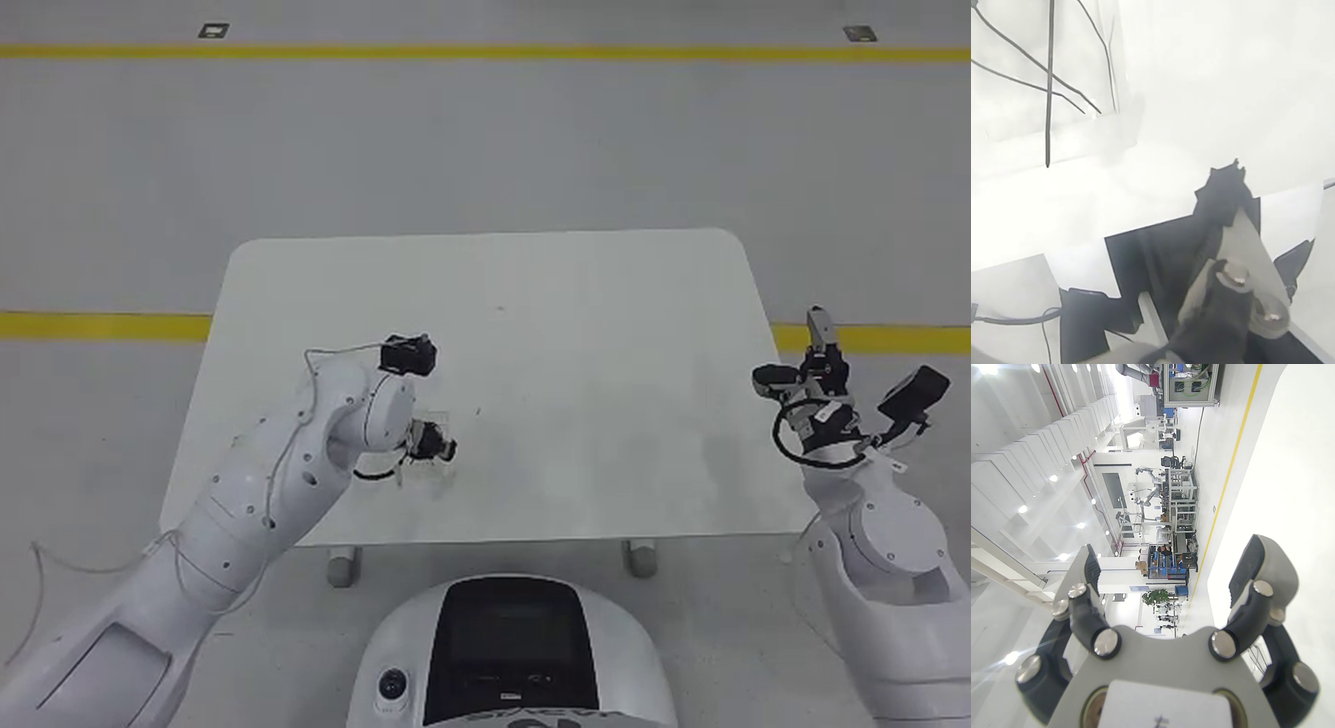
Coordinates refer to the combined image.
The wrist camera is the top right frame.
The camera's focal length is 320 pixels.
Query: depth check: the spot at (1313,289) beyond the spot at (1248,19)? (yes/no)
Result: Yes
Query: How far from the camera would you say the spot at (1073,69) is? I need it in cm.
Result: 18.4 centimetres
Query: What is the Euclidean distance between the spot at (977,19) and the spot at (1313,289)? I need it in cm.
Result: 163.4 centimetres
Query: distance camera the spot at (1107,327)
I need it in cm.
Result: 86.9 centimetres
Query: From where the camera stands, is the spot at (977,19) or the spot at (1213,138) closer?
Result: The spot at (977,19)
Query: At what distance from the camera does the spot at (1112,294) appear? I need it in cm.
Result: 78.3 centimetres
